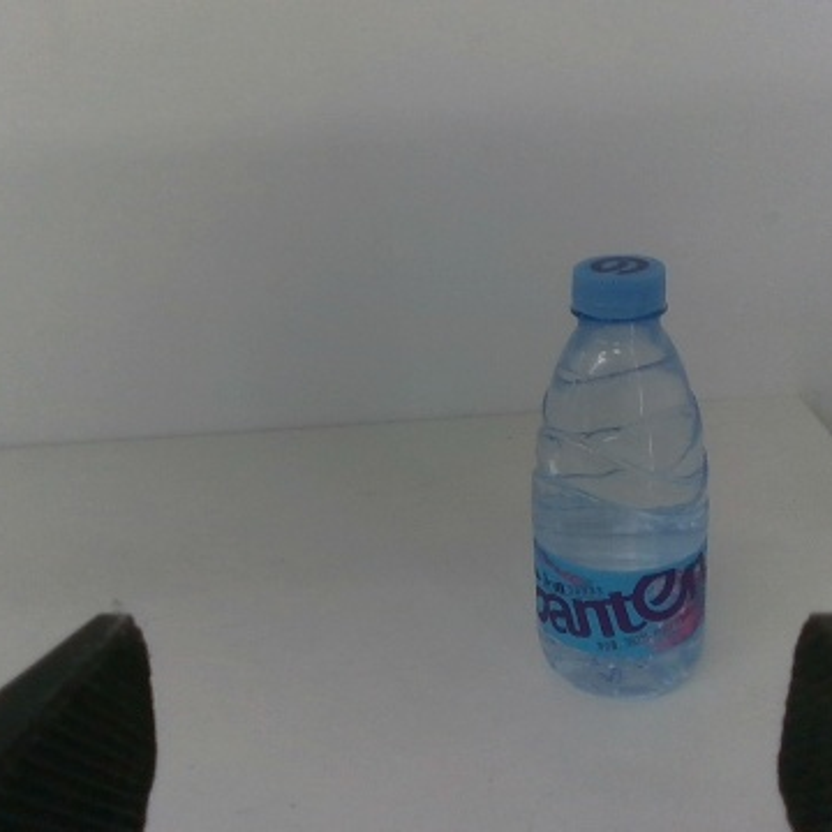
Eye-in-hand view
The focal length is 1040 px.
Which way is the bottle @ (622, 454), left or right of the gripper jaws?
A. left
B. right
B
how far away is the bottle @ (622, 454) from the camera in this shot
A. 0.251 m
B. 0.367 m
B
